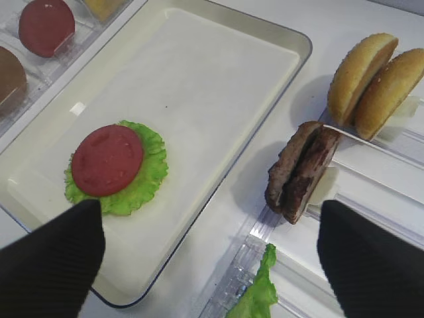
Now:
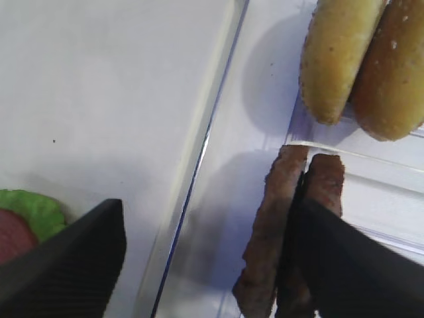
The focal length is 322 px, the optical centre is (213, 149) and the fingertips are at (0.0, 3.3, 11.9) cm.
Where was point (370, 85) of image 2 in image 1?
[364, 101]
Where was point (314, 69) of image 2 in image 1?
[336, 83]
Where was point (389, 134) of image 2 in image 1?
[369, 125]
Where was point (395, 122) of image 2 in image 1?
[372, 116]
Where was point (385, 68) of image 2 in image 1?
[372, 90]
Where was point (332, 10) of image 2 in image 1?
[351, 56]
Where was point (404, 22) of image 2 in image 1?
[386, 70]
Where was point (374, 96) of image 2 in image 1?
[365, 105]
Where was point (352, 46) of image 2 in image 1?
[357, 72]
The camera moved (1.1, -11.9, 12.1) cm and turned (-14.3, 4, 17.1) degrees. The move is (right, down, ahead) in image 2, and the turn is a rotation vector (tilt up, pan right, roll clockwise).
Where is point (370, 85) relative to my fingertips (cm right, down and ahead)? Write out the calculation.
Same point in image 1: (364, 101)
Lens distortion: small
With the camera's turn undone = (364, 101) rotated by (14.3, -4, -17.1) degrees = (315, -25)
Disparity in y = -25 - 85 = -110 px
Pixels from centre = -25 - 149 = -174 px
Depth = (focal length * move down - pixels from centre * move ahead) / disparity = (322 * (-11.9) - (-174) * 12.1) / (-110) = (-3831.8 - (-2105.4)) / (-110) = -1726.4 / (-110) = 15.7 cm
Right of the camera = (x - centre x) * depth / focal length = (370 - 213) * 15.7 / 322 = 7.7 cm
Down from the camera = (y - centre y) * depth / focal length = (85 - 149) * 15.7 / 322 = -3.1 cm
From the fingertips = (right, down, depth) - fingertips = (7.7, -3.1, 15.7) - (0.0, 3.3, 11.9) = (7.7, -6.4, 3.8) cm
If I closed now, would that point be between the fingertips? no
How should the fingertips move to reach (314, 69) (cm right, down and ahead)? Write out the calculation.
Same point in image 1: (336, 83)
Lens distortion: small
With the camera's turn undone = (336, 83) rotated by (14.3, -4, -17.1) degrees = (283, -38)
Disparity in y = -38 - 69 = -107 px
Pixels from centre = -38 - 149 = -187 px
Depth = (focal length * move down - pixels from centre * move ahead) / disparity = (322 * (-11.9) - (-187) * 12.1) / (-107) = (-3831.8 - (-2262.7)) / (-107) = -1569.1 / (-107) = 14.7 cm
Right of the camera = (x - centre x) * depth / focal length = (314 - 213) * 14.7 / 322 = 4.6 cm
Down from the camera = (y - centre y) * depth / focal length = (69 - 149) * 14.7 / 322 = -3.7 cm
From the fingertips = (right, down, depth) - fingertips = (4.6, -3.7, 14.7) - (0.0, 3.3, 11.9) = (4.6, -7.0, 2.8) cm
If I closed now, would that point be between the fingertips? no
